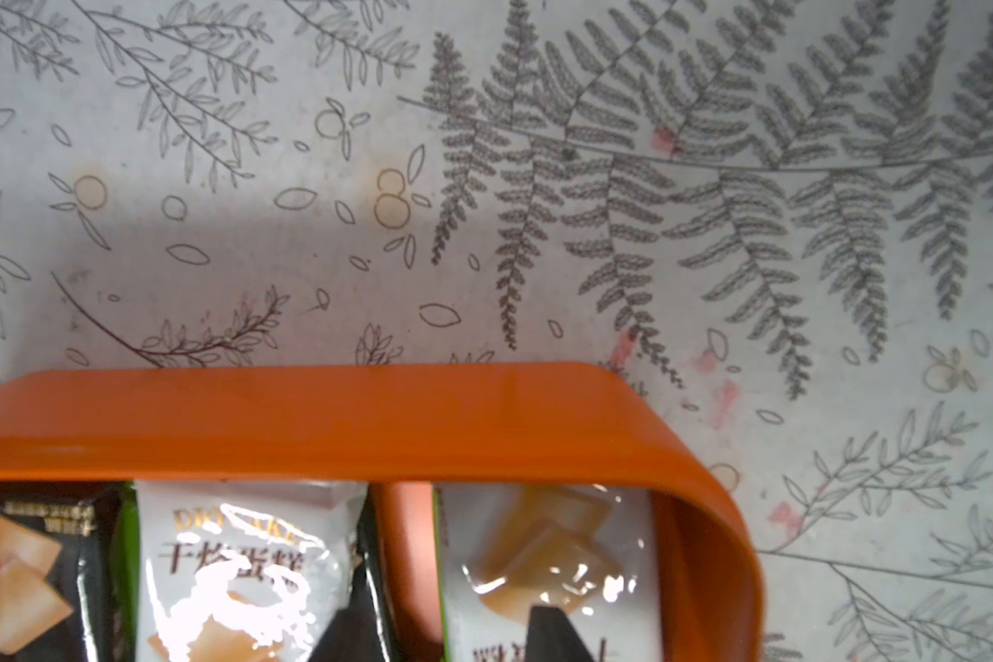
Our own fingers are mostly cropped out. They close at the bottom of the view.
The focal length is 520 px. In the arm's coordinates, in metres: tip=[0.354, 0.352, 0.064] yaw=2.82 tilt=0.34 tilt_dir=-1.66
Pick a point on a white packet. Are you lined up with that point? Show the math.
White packet: at (533, 544)
Where the gripper would land: (454, 595)
Offset right in the picture ≈ 0.015 m
Offset up in the picture ≈ 0.011 m
Picture right, in the arm's axes = (cos(yaw), sin(yaw)) = (cos(2.82), sin(2.82)) = (-0.949, 0.316)
Picture up, in the arm's axes = (-sin(yaw), cos(yaw)) = (-0.316, -0.949)
Move = offset right · picture right + offset up · picture up = 0.015 · (-0.949, 0.316) + 0.011 · (-0.316, -0.949) = (-0.018, -0.006) m
Target = tip + move = (0.354, 0.352) + (-0.018, -0.006) = (0.336, 0.346) m
Distance to move = √((-0.018)² + (-0.006)²) = 0.019 m
Lined up (within 0.02 m)? 0.019 < 0.02, so yes
